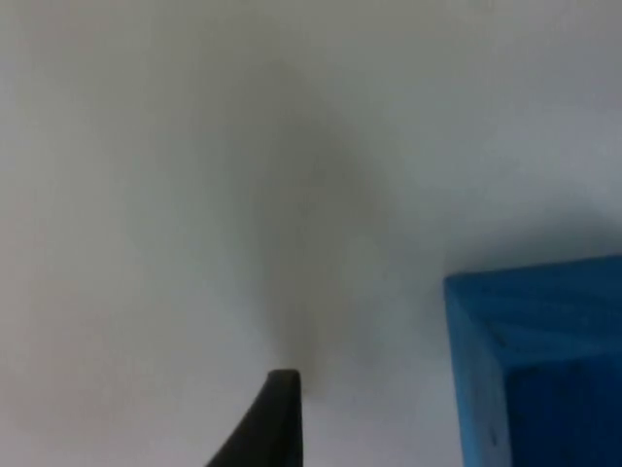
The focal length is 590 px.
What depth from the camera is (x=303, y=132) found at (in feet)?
0.401

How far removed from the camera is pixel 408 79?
0.119m

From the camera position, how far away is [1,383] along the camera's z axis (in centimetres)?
13.5

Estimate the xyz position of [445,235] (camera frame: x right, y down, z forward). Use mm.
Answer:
(27, -2, 123)

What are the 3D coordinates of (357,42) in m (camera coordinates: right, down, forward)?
(0.008, -0.040, 0.119)

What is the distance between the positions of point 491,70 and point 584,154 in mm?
25

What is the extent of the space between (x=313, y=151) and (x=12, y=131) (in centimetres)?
6.4

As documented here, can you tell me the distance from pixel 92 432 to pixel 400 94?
0.100 m

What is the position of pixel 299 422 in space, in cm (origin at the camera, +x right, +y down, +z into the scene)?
(-0.3, 3.1, 10.5)

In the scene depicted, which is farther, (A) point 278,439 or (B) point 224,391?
(B) point 224,391

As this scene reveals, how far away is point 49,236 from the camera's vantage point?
0.425 ft

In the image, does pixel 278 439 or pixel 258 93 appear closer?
pixel 278 439

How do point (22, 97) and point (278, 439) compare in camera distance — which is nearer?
point (278, 439)

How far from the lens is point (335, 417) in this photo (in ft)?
0.429

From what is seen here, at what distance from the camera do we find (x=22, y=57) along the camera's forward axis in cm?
12.4

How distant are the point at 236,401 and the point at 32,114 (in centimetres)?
7.5

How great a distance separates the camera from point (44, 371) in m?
0.134

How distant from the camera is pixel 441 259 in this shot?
0.124 metres

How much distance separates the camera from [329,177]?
0.404 feet
